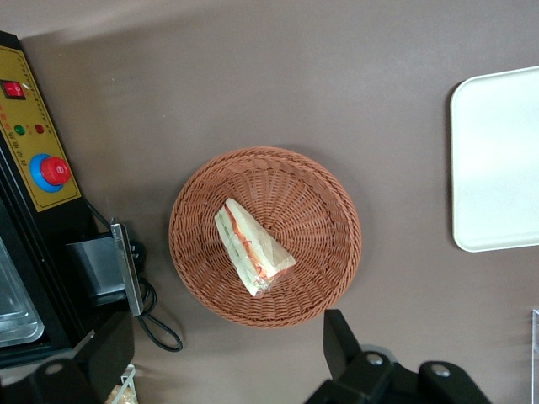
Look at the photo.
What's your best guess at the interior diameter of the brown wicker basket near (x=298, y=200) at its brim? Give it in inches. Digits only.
10.7
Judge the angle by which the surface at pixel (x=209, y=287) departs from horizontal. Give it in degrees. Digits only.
61
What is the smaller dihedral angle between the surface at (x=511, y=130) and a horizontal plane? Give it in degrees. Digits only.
0
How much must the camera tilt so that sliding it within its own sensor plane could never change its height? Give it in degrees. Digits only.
15
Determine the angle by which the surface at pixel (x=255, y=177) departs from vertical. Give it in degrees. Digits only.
86
